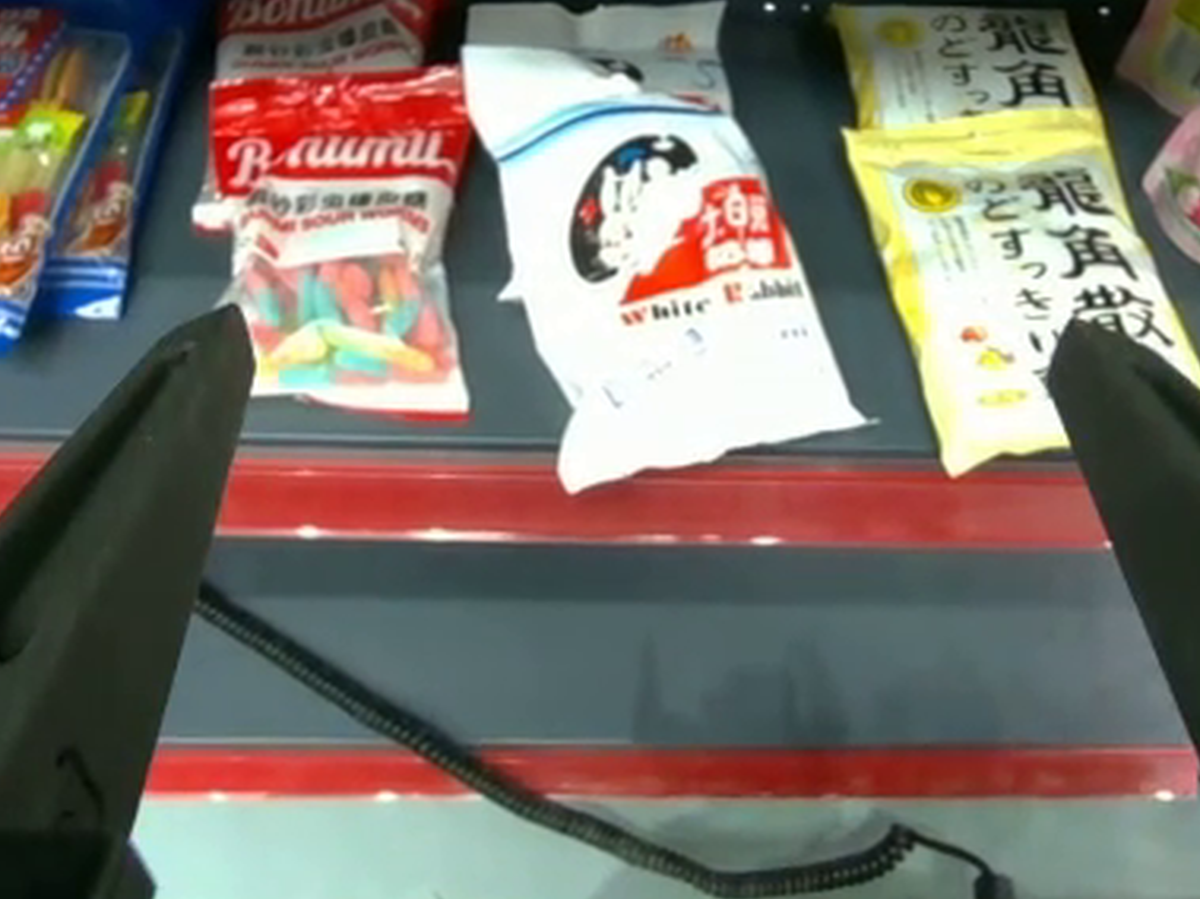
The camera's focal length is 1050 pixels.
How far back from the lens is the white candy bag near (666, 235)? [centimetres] It's 45.0 cm away.
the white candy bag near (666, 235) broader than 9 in no
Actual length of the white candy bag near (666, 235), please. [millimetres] Looks like 177 mm.
